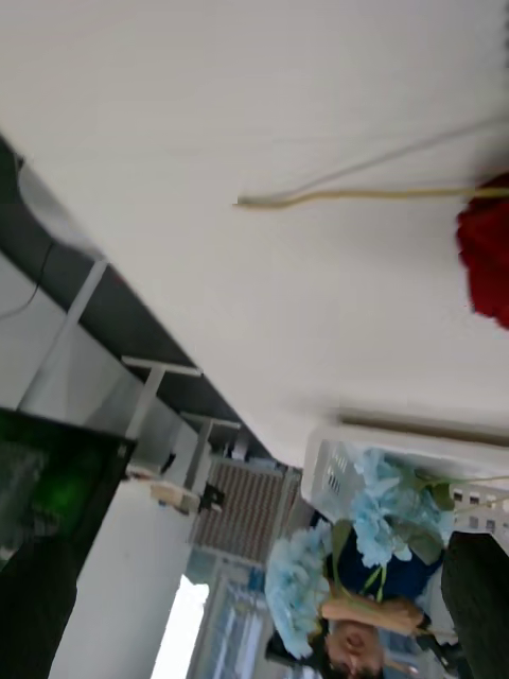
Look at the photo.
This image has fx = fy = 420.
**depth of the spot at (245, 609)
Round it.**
358 cm or so.

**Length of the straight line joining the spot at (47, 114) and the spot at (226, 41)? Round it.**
Roughly 13 cm.

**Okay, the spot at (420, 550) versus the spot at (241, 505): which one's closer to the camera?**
The spot at (420, 550) sits closer.

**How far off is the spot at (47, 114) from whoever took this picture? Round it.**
Roughly 26 cm from the viewpoint.

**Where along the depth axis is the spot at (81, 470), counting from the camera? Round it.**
It's roughly 106 cm from the lens.

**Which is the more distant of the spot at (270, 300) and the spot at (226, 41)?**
The farther one is the spot at (270, 300).

